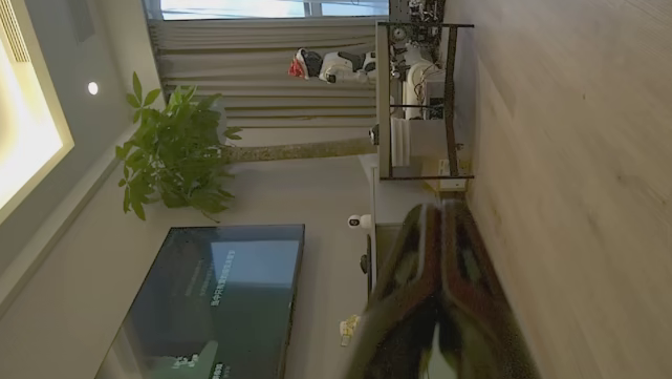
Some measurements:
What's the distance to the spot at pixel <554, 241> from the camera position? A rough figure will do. 139 cm
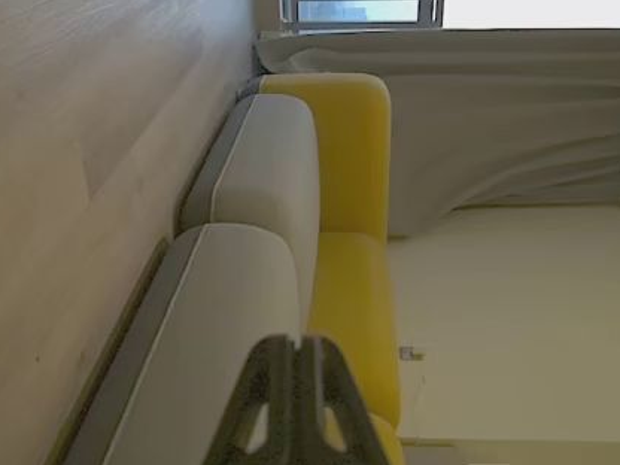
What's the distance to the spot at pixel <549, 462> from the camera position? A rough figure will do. 253 cm
